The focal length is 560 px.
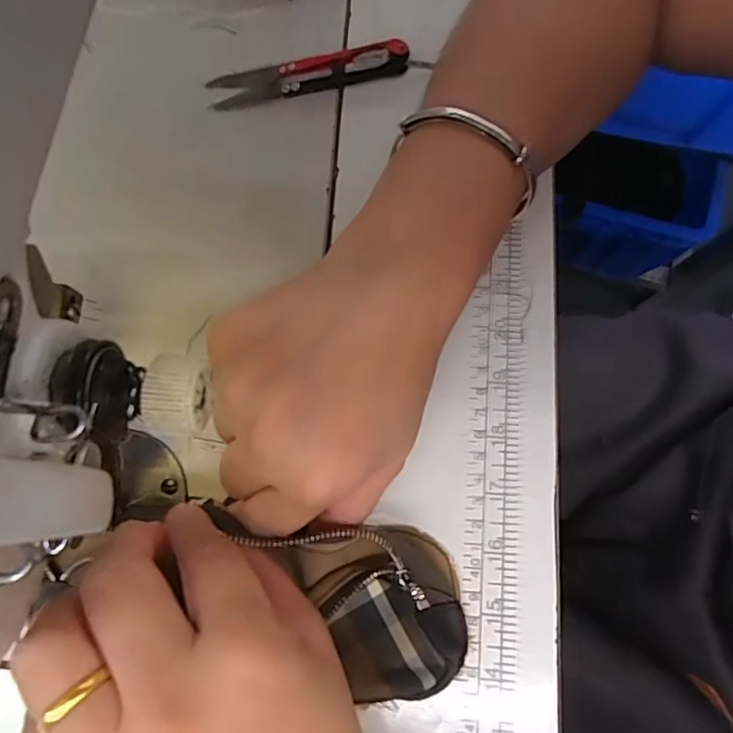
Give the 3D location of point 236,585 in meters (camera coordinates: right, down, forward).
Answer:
(-0.040, 0.067, 0.170)

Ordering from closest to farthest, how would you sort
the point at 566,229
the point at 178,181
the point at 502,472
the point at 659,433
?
the point at 502,472 → the point at 178,181 → the point at 659,433 → the point at 566,229

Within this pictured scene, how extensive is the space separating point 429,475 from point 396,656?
0.075 m

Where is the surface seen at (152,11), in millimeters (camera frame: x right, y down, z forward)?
(-116, -193, 302)

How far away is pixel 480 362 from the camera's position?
0.265 m

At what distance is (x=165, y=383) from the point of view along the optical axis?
13.0cm

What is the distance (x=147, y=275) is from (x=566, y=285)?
2.824ft

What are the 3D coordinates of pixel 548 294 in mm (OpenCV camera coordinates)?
(87, -35, 267)

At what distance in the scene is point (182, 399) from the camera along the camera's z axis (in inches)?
5.10

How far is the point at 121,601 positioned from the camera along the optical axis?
15.8 centimetres

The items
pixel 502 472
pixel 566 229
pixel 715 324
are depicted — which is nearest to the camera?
pixel 502 472

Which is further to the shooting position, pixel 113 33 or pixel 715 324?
pixel 715 324

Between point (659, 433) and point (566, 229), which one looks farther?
point (566, 229)

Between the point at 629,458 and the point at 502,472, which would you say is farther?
the point at 629,458

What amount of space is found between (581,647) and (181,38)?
43.2 cm

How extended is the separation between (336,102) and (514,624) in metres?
0.267

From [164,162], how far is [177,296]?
7.7 centimetres

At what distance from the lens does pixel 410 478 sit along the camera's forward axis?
0.253 metres

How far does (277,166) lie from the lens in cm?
29.0

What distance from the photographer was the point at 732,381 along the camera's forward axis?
0.382m

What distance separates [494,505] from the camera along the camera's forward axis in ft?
0.821

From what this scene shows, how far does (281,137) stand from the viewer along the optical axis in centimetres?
29.1
